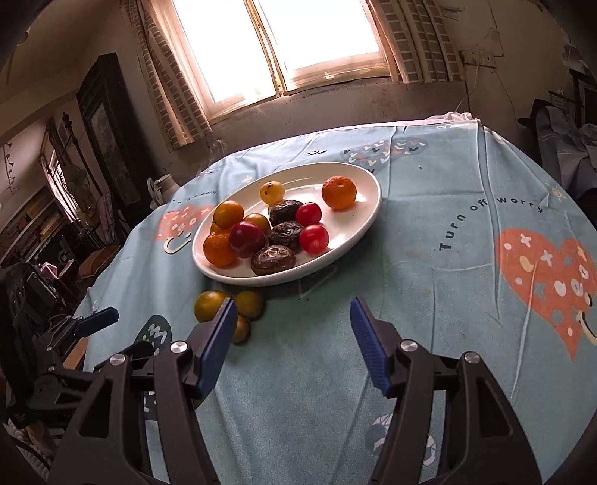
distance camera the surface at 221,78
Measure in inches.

The depth is 40.9 in.

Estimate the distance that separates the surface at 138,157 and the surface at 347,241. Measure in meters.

My estimate is 1.713 m.

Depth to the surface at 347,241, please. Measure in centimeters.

The surface at 347,241 sits about 19.4 cm away.

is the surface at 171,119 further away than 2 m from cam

no

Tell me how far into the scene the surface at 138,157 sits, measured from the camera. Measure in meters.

Maybe 1.280 m.

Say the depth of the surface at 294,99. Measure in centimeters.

Roughly 98.2 cm.

